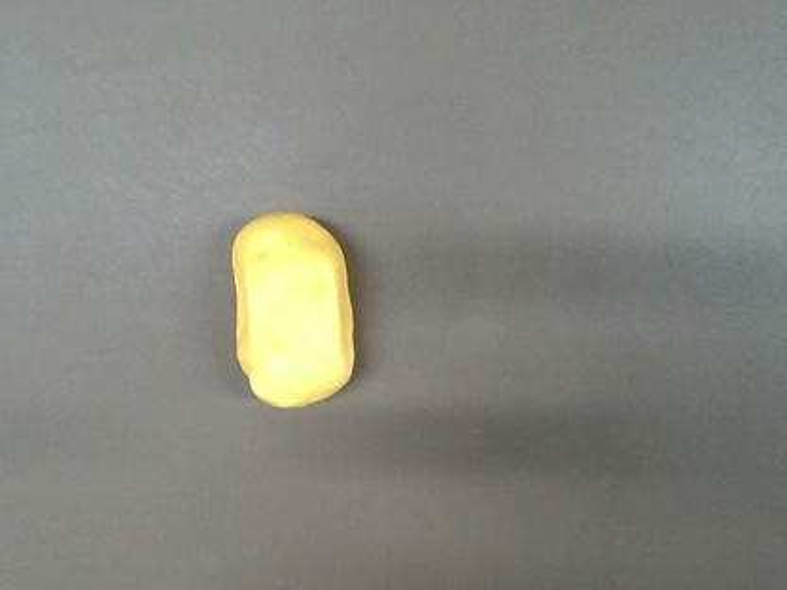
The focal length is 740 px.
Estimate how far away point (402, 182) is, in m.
0.360
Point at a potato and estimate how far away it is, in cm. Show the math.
Location: (292, 311)
Edges: (289, 212), (299, 406)
Size in pixels = √((299 - 289)² + (406 - 212)²) = 194 px
Real size ≈ 8.7 cm
Distance = focal length · real size / size in pixels = 740 · 8.7 / 194 = 33.2 cm
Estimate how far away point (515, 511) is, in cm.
39.0
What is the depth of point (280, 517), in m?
0.395
